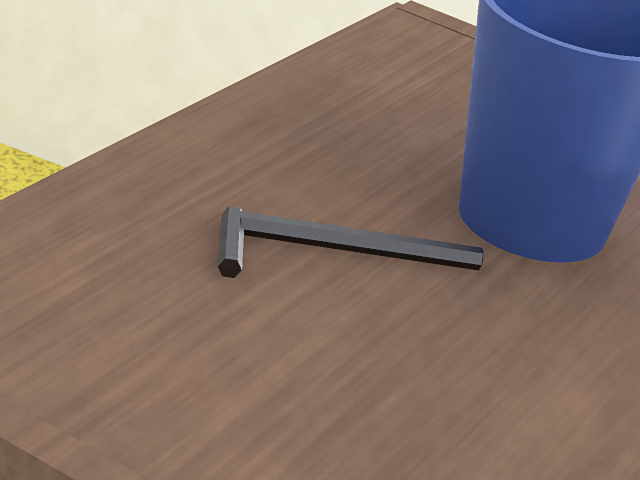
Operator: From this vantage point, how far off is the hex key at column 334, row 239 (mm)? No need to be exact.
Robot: 508
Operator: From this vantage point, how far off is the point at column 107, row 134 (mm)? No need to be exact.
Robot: 3425
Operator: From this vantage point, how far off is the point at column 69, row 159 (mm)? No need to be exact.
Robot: 3489
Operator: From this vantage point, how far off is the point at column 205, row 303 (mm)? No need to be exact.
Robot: 472
